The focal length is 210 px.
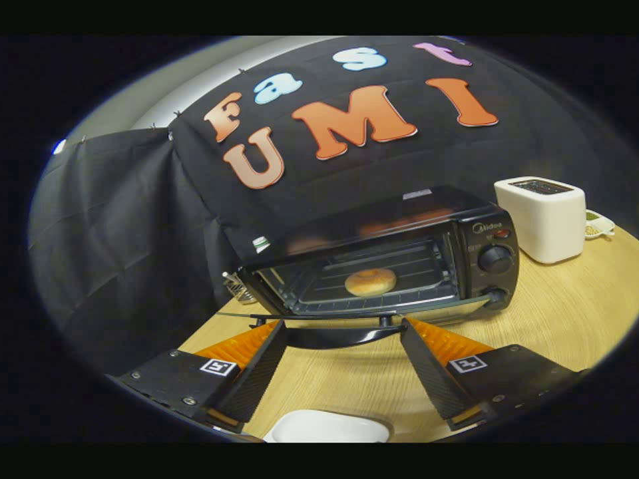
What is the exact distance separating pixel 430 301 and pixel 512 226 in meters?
0.158

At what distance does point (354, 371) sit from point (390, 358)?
0.058 m

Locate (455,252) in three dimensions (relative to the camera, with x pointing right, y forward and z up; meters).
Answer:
(0.140, 0.190, -0.015)

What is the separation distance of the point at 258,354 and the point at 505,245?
0.243 m

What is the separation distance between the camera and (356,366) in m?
0.264

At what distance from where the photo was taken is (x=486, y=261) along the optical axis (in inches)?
6.73

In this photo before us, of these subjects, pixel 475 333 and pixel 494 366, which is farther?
pixel 475 333

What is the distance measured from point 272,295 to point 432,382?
319mm

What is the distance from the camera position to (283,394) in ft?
0.815

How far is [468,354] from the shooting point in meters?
0.070

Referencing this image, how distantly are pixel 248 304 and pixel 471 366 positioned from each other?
0.700 meters

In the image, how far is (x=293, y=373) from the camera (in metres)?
0.294

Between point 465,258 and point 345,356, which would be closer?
point 465,258

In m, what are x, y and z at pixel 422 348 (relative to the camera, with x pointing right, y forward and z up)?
(0.054, 0.091, -0.068)

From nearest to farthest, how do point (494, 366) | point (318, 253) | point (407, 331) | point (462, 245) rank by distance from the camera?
point (494, 366) < point (407, 331) < point (462, 245) < point (318, 253)

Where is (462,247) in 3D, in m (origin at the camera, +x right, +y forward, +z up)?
(0.145, 0.183, -0.008)

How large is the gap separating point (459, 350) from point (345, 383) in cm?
23.8

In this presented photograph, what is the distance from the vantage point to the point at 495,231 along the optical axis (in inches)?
6.34

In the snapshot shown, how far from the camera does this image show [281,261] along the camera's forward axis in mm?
299

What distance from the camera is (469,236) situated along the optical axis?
175 mm

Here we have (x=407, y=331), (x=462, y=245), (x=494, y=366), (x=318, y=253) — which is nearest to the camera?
(x=494, y=366)

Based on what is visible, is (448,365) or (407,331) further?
(407,331)

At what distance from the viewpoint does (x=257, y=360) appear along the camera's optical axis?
0.087m
